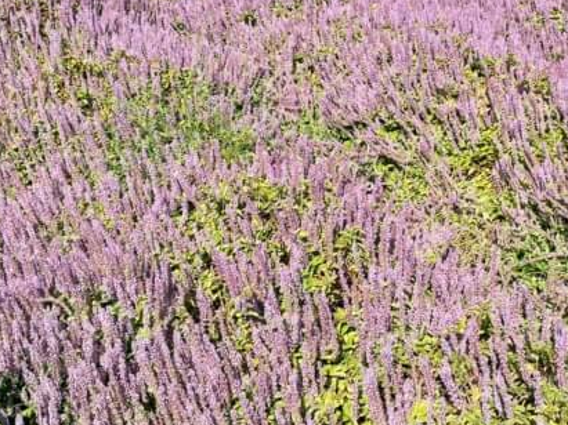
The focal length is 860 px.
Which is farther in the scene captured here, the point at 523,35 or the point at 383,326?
the point at 523,35

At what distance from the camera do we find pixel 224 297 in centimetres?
287

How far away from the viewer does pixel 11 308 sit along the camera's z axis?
2.77 meters

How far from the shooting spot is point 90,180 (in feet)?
11.7

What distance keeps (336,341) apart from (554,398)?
2.13ft

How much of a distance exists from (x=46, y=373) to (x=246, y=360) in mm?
554

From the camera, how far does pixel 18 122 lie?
12.9 ft

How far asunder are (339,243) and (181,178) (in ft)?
2.33

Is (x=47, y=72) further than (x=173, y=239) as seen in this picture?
Yes

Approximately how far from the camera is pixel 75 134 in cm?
390

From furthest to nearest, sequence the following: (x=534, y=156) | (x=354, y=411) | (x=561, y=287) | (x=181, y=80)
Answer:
(x=181, y=80)
(x=534, y=156)
(x=561, y=287)
(x=354, y=411)

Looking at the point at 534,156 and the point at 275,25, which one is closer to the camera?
the point at 534,156

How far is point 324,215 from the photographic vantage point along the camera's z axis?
3.22 metres

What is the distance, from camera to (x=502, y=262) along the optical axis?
3.00 metres

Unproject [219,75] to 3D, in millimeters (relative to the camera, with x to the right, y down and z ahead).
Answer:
(-330, -707, 4413)

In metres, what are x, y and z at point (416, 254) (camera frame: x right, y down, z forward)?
(0.45, 0.14, 2.90)

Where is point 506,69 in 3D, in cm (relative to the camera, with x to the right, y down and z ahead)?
(113, -73, 428)

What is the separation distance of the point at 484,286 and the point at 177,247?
1047mm

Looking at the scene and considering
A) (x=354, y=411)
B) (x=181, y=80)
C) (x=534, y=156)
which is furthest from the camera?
(x=181, y=80)

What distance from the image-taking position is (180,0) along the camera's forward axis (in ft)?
18.6

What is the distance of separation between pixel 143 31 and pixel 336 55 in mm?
1120

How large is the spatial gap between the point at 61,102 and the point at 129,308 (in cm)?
174

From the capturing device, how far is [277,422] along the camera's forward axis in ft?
7.88
